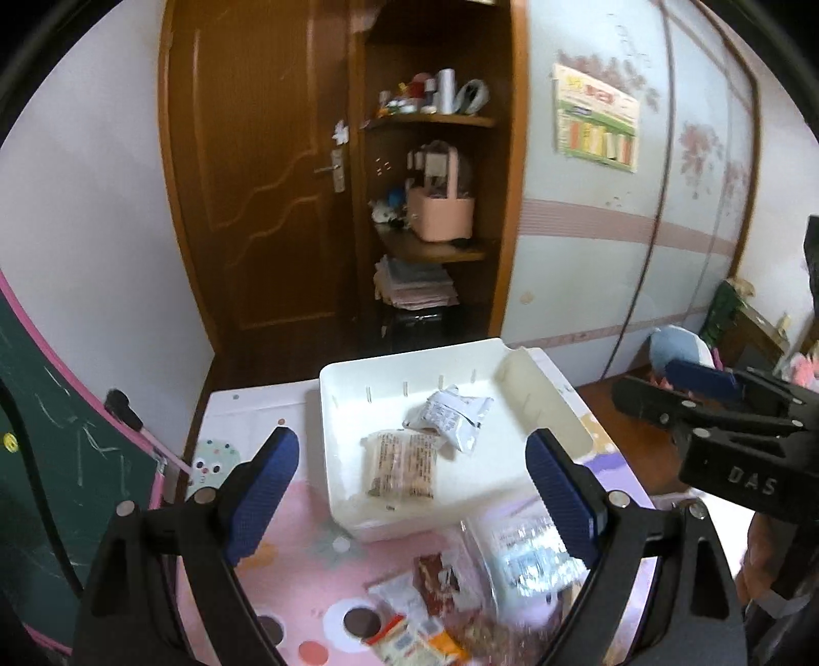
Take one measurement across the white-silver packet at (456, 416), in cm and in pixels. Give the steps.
Real size: about 8.3 cm
Edges: (425, 403), (480, 427)
Apparent size = sqrt((480 - 425)^2 + (427 - 403)^2) = 60 px
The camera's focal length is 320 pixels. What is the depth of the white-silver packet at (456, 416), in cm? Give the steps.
Distance = focal length * real size / apparent size = 320 * 8.3 / 60 = 44.3 cm
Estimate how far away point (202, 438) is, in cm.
42.4
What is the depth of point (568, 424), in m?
0.371
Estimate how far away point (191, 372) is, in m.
1.224
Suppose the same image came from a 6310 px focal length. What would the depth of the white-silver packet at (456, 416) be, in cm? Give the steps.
Distance = focal length * real size / apparent size = 6310 * 8.3 / 60 = 872.9 cm
